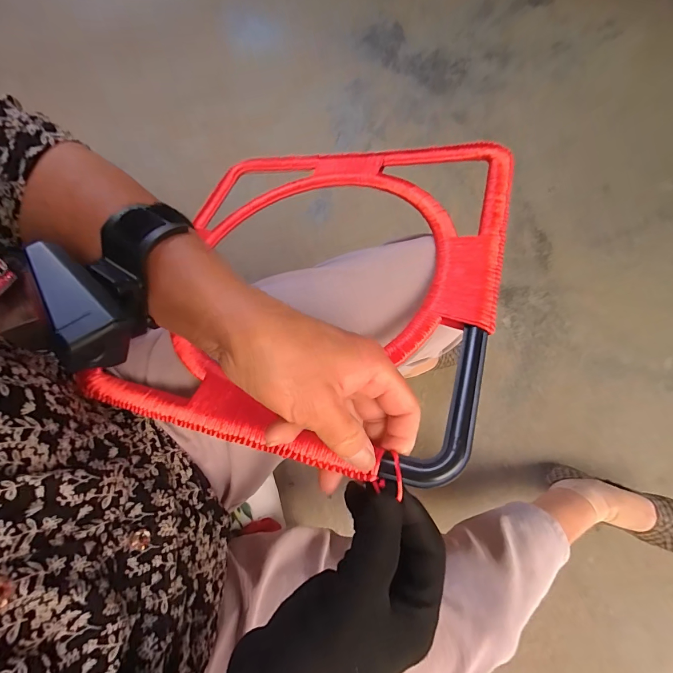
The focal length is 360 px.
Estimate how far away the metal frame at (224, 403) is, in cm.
33.3
